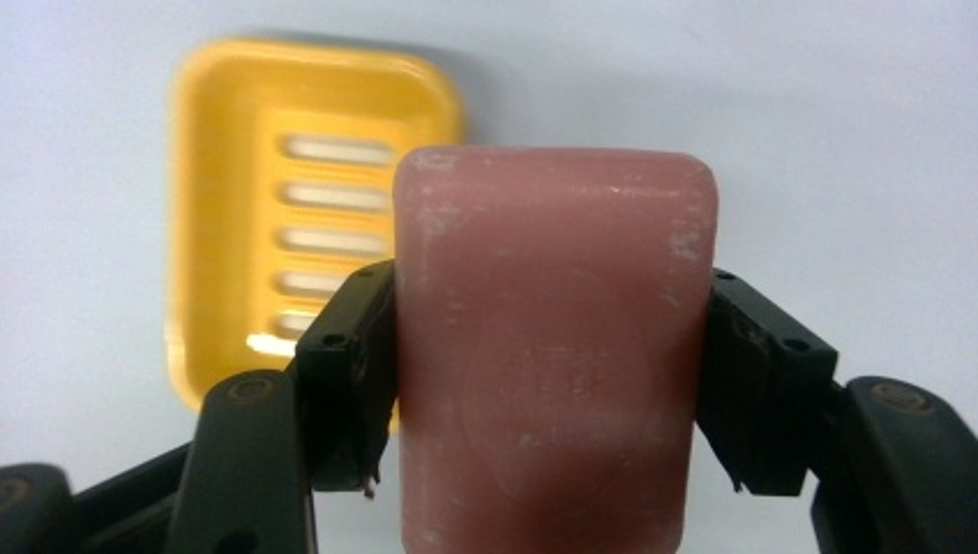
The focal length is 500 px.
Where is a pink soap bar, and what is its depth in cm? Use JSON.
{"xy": [554, 238], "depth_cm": 6.6}
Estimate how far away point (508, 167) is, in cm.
6.7
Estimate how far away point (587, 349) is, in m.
0.070
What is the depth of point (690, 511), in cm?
22.5
